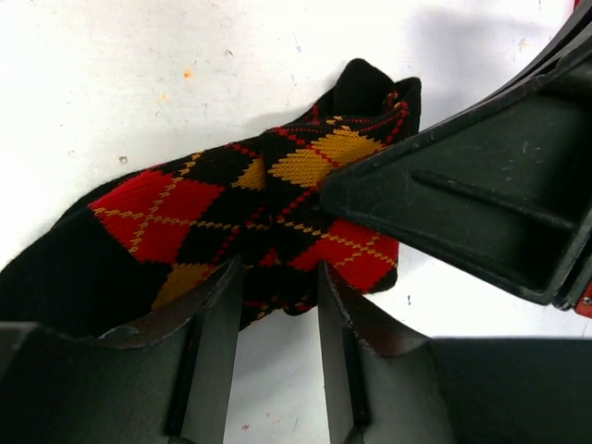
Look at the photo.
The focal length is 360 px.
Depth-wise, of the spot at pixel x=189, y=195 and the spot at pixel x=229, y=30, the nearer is the spot at pixel x=189, y=195.
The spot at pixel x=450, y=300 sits 0.24 m from the camera.
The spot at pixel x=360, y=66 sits 0.18 m from the camera.
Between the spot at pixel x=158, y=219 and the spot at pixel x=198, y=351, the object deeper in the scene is the spot at pixel x=158, y=219.
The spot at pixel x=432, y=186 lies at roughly 0.12 m from the camera.
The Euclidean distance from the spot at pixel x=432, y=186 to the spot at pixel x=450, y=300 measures 0.15 m.
